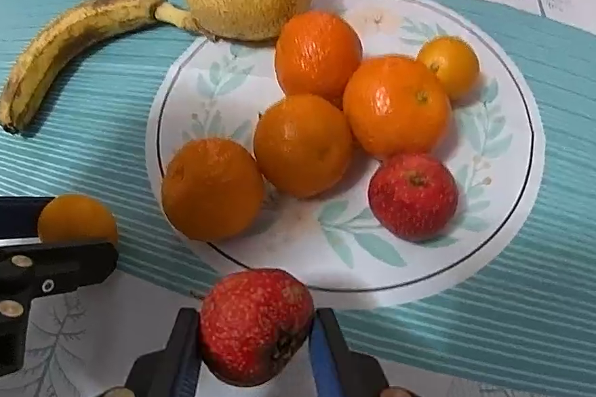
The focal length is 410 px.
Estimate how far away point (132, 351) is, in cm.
15.8
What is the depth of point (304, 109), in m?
0.153
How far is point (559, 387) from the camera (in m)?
0.117
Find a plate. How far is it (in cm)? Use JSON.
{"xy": [330, 242], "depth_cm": 16.4}
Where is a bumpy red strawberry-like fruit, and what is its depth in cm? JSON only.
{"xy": [255, 315], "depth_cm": 10.2}
